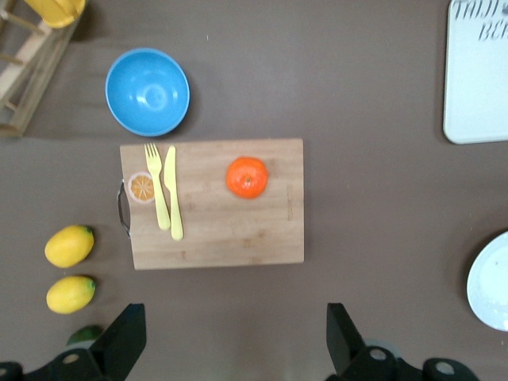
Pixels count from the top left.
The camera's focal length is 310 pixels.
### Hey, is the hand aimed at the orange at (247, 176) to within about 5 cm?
nope

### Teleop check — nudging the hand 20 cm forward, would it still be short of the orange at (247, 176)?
yep

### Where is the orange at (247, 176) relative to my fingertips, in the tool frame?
0.5 cm left / 6.0 cm up / 34.6 cm forward

